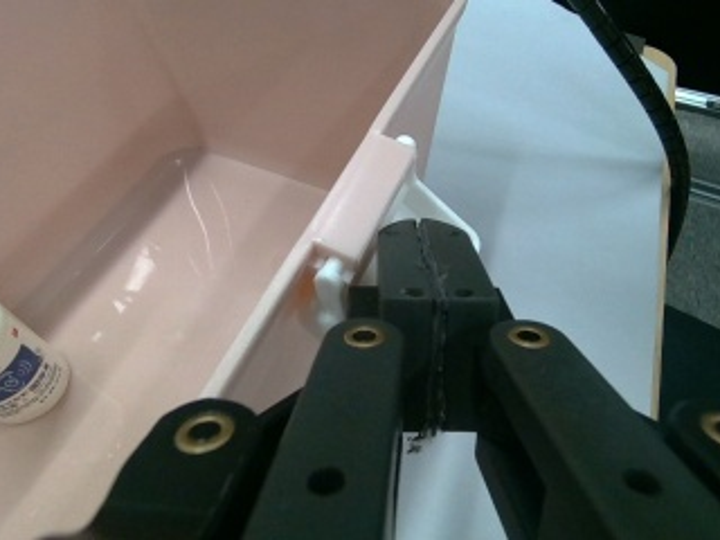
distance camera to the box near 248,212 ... 25.7cm
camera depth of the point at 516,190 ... 27.4cm
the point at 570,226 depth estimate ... 26.0cm
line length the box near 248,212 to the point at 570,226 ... 17.2cm
